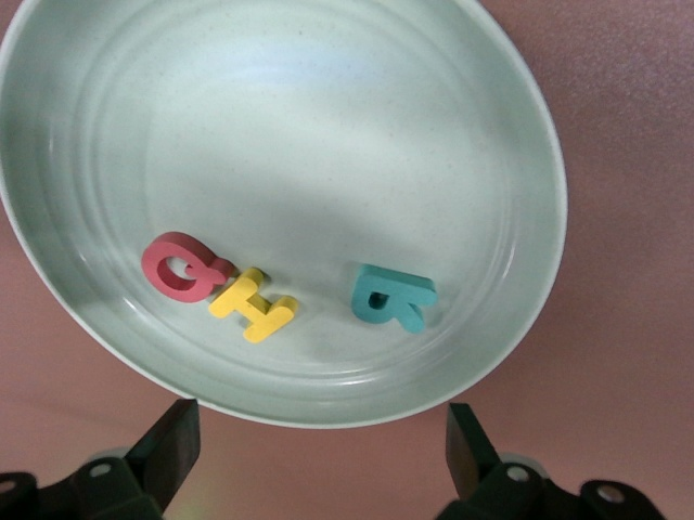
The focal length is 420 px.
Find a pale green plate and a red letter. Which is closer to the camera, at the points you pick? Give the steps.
Pale green plate: pixel (477, 130), depth: about 14.0 cm
Red letter: pixel (179, 270), depth: about 18.9 cm
Compare the depths: 14.0 < 18.9
Closer to the camera: pale green plate
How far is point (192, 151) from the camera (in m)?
0.158
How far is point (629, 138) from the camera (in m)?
0.144
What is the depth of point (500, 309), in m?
0.165
